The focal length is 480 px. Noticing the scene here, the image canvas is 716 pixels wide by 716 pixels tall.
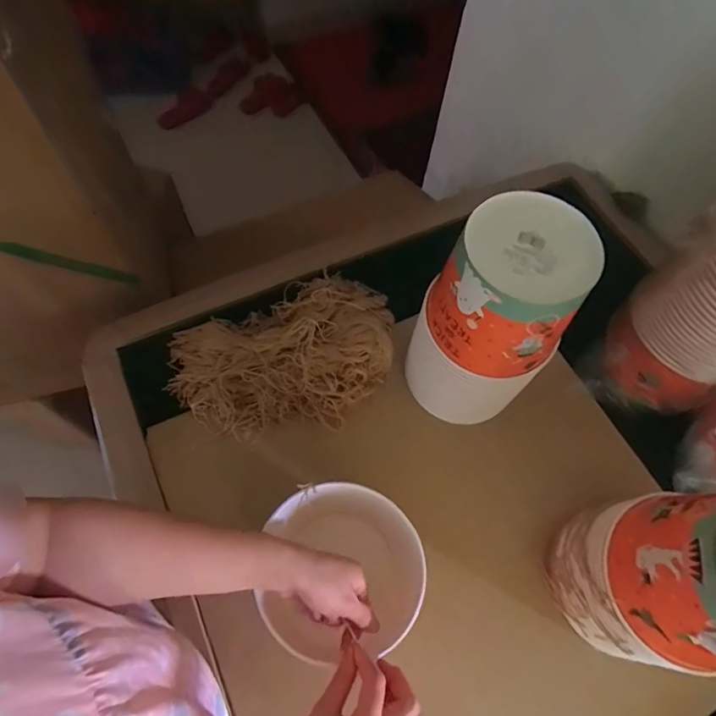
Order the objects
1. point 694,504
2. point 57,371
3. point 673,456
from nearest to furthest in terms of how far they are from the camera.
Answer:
point 694,504
point 673,456
point 57,371

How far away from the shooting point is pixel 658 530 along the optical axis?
1.430 feet

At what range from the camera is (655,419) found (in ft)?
2.198

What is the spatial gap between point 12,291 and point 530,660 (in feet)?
3.027

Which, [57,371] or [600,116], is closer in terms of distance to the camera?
[57,371]

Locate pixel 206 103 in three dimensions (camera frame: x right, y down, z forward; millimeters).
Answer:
(-658, -1101, 2071)

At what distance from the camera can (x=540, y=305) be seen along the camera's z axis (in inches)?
16.84

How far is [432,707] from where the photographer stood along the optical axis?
557mm

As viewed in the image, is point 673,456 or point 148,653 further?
point 673,456

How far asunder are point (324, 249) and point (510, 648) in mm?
615

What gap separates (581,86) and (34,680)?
1.426 meters

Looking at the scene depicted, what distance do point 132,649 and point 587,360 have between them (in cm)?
66.8

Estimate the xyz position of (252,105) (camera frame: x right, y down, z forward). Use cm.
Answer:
(-49.2, -117.9, 223.2)

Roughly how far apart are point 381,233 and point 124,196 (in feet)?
2.235

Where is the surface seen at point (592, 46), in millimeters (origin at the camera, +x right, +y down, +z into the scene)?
(546, -725, 1112)

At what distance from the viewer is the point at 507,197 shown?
45.7 centimetres

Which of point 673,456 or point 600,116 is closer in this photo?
point 673,456

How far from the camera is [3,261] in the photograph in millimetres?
754

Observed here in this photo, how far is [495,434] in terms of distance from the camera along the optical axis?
2.599ft

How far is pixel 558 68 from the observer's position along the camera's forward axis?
3.802 ft

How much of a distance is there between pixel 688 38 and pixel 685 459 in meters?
0.969

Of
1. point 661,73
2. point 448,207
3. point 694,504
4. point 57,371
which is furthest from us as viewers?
point 661,73

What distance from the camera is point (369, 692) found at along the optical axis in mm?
384
